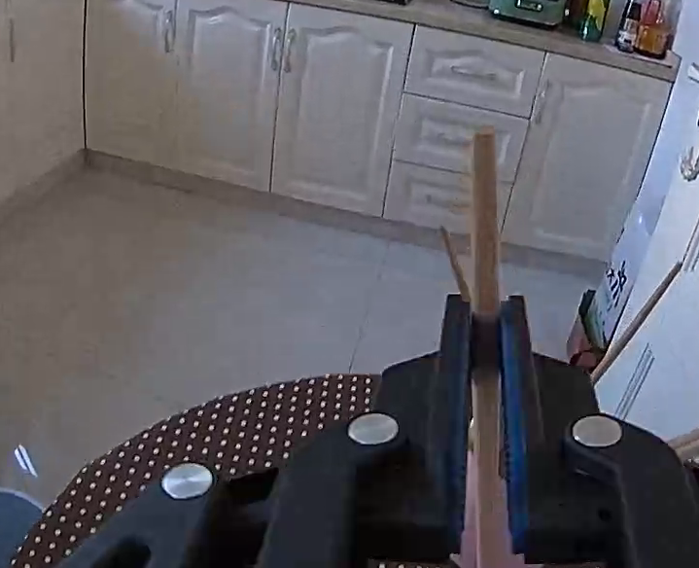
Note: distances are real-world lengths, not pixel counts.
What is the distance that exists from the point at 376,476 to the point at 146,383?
53.96 inches

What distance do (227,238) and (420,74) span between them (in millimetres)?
789

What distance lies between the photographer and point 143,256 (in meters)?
1.74

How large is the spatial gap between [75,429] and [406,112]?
1.29 meters

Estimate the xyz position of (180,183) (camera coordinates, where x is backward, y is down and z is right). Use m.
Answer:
(-2.094, -0.336, -0.618)

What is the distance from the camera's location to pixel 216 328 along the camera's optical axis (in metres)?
1.54

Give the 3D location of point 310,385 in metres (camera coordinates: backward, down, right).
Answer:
(-0.490, 0.084, -0.034)

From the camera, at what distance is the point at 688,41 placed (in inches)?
56.33

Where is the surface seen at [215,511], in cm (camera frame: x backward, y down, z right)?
(-7.5, 3.1, -1.9)

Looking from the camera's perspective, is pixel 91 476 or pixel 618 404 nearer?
pixel 91 476

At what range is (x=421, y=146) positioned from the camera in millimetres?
1815

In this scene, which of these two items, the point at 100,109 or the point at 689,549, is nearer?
the point at 689,549

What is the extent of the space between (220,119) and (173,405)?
1.02 metres

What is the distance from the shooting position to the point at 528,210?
1.85 m

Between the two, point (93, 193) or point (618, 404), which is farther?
point (93, 193)

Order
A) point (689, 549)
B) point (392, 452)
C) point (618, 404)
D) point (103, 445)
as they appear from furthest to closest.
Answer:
1. point (103, 445)
2. point (618, 404)
3. point (392, 452)
4. point (689, 549)

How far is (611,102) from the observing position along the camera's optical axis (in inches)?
62.39

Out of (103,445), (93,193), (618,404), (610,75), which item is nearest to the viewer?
(618,404)

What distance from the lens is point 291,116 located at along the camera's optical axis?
1.86m

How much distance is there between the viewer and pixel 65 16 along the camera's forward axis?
172.7 cm

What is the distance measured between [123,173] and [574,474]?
227.1 centimetres

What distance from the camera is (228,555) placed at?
75 mm

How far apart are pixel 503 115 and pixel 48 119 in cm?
152.7
